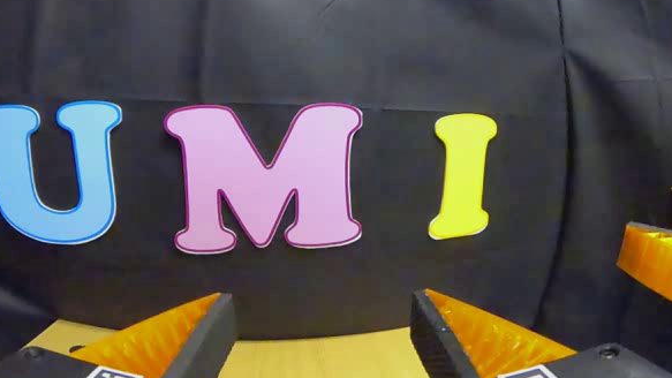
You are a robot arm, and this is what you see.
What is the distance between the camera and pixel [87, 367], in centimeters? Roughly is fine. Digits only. 7
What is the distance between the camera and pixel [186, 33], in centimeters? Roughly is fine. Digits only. 57
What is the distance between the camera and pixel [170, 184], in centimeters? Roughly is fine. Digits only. 62
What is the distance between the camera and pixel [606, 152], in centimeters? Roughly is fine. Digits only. 77
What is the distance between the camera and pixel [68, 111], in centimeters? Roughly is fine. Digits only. 53
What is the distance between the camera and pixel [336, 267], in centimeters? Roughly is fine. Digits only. 75
